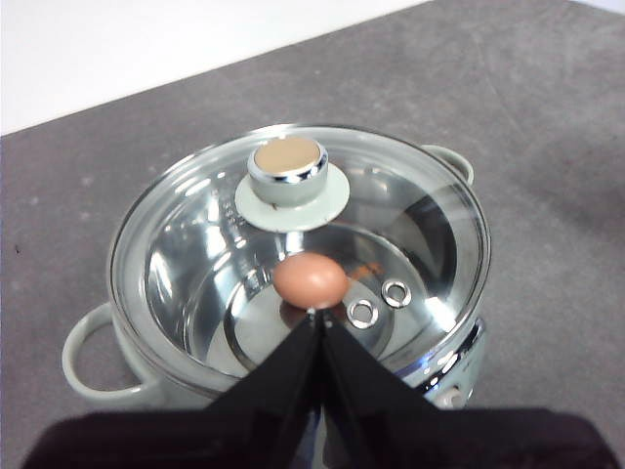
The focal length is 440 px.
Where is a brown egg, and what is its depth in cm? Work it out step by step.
Pixel: (310, 279)
Edges: (272, 280), (349, 280)
Size in the image = 349 - 272 = 77 px
True size: about 5.3 cm
Distance = focal length * true size / size in the image = 440 * 5.3 / 77 = 30.3 cm
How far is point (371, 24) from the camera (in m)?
0.85
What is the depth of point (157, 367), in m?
0.23
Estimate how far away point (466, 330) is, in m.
0.24
